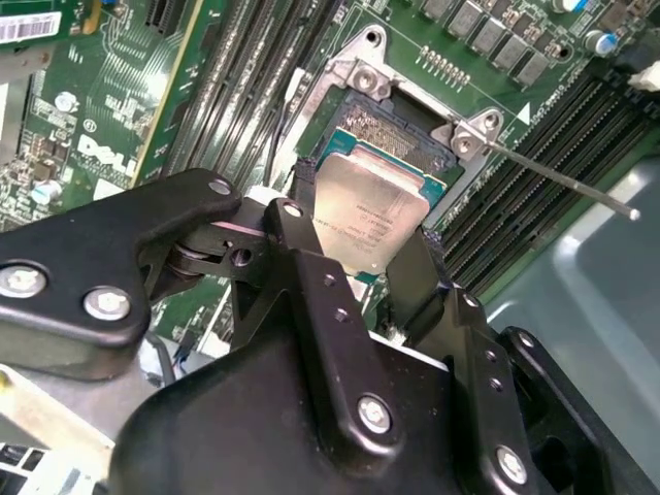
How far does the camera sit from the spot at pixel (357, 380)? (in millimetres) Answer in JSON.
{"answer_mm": 66}
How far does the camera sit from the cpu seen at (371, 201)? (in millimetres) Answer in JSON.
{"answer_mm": 144}
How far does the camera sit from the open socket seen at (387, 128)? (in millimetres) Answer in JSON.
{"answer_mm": 161}
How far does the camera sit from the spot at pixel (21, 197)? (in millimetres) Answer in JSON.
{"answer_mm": 189}
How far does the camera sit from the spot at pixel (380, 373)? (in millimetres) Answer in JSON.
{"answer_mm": 70}
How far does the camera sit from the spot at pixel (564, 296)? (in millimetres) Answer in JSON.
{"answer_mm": 173}
